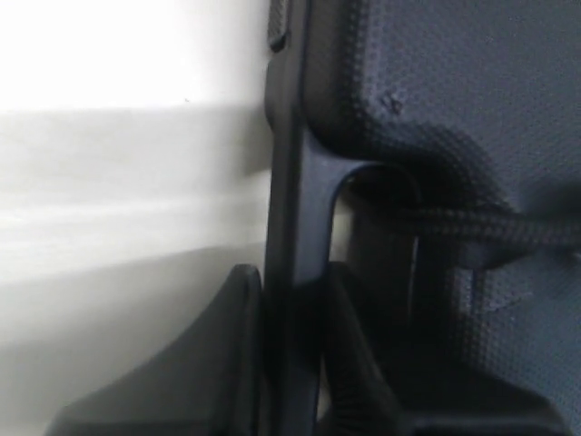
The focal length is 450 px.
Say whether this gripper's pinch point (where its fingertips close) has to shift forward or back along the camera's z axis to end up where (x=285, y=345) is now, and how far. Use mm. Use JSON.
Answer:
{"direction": "back", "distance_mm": 24}

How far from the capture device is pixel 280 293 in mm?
99

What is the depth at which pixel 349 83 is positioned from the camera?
0.090 metres

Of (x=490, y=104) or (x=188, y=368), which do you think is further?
(x=490, y=104)

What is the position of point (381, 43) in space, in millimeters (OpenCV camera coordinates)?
(19, -31, 90)

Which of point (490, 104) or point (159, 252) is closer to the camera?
point (490, 104)

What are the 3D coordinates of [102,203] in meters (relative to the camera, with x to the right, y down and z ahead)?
(-0.056, 0.002, 0.135)

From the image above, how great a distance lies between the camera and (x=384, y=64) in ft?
0.297

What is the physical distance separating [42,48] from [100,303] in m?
0.076

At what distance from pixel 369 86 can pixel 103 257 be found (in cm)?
9.5

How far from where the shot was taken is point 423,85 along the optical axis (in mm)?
93

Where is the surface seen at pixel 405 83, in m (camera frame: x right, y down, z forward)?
(0.024, -0.023, 0.092)

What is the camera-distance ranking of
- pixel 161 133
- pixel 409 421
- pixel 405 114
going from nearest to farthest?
pixel 409 421 < pixel 405 114 < pixel 161 133

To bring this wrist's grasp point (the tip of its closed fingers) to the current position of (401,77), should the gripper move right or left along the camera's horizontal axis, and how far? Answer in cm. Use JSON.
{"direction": "right", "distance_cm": 2.1}

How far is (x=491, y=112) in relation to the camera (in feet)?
0.322

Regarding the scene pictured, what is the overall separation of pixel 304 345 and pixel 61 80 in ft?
0.332

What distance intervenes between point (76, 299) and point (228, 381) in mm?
89

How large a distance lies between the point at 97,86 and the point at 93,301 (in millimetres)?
64

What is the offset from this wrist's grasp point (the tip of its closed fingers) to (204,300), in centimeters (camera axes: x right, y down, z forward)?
(-2.9, 0.2, 2.8)

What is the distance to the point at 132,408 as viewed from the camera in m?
0.057

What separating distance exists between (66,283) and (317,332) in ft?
0.288

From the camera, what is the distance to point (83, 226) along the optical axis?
133mm

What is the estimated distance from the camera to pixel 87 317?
0.135 meters

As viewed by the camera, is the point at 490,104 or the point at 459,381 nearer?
the point at 459,381

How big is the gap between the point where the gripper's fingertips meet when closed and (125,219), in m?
0.060

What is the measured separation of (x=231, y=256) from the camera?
0.492 ft

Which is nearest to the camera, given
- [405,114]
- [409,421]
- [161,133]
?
[409,421]
